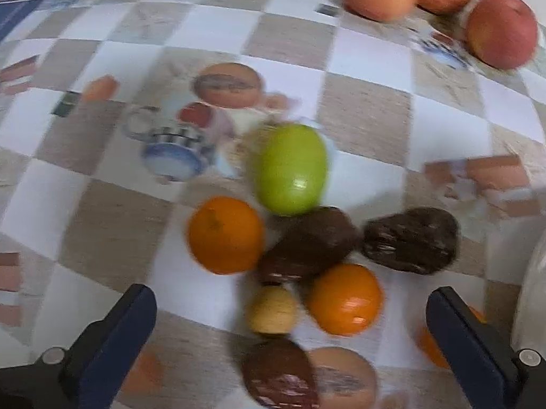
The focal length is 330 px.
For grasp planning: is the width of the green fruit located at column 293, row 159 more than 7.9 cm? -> No
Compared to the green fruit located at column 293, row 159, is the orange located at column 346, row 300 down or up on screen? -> Down
